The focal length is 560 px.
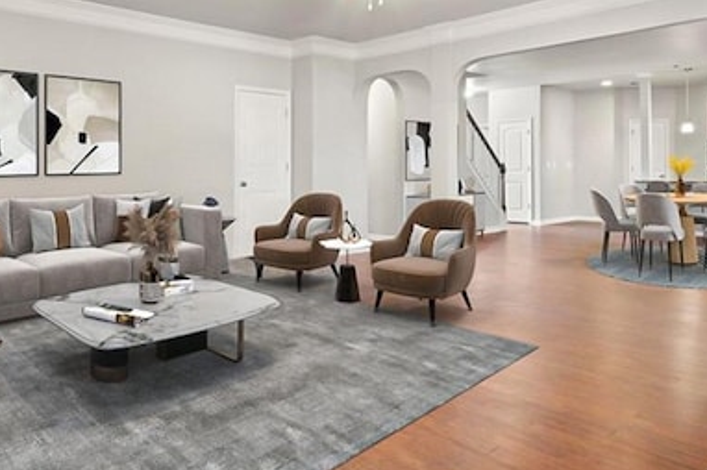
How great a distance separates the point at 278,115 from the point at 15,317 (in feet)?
14.0

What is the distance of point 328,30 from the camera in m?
6.72

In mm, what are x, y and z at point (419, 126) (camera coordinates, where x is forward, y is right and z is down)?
(9398, 1046, -1834)

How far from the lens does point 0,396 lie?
279cm

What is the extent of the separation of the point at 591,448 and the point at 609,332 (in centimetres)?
197

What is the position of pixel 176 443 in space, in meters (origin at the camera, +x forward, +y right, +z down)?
(2.45, -0.79, 0.91)

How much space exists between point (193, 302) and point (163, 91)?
347 centimetres

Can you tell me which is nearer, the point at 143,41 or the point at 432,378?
the point at 432,378

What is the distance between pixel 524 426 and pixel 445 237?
2.17m

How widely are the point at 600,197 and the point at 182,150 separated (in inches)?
203

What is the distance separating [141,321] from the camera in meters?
3.00

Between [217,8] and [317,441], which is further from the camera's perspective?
[217,8]

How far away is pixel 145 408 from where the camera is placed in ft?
9.09

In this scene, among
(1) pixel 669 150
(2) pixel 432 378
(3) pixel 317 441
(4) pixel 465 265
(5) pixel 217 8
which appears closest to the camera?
(3) pixel 317 441

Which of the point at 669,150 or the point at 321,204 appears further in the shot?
the point at 669,150

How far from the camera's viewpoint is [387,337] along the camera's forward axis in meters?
4.07

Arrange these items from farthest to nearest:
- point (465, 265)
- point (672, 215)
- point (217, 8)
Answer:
1. point (672, 215)
2. point (217, 8)
3. point (465, 265)

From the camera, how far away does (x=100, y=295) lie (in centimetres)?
348

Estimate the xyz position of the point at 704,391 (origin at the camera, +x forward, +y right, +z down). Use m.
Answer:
(3.39, 1.85, 0.82)

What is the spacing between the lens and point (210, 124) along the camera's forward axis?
648 cm

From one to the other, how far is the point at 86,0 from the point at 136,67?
858 mm

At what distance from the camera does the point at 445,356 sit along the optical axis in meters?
3.75

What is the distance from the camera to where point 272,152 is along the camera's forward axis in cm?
727
